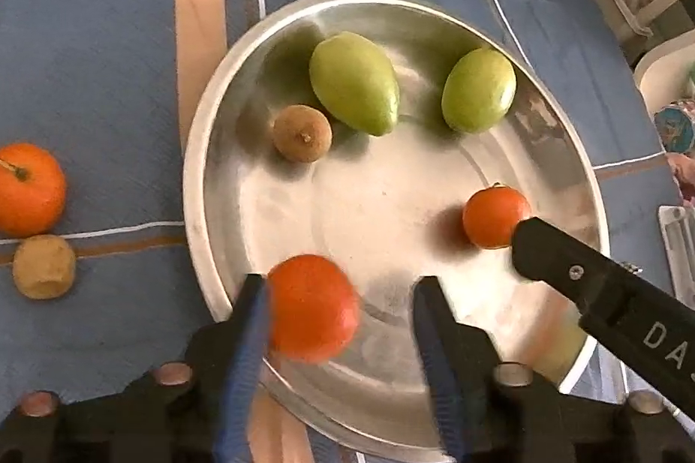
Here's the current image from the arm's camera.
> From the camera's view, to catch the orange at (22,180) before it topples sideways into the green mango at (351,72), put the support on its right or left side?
Right.
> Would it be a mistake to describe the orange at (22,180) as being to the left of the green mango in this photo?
No.
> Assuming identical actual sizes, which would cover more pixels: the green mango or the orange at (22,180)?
The orange.
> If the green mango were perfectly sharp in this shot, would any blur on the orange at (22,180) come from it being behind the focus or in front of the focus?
In front of the focus.
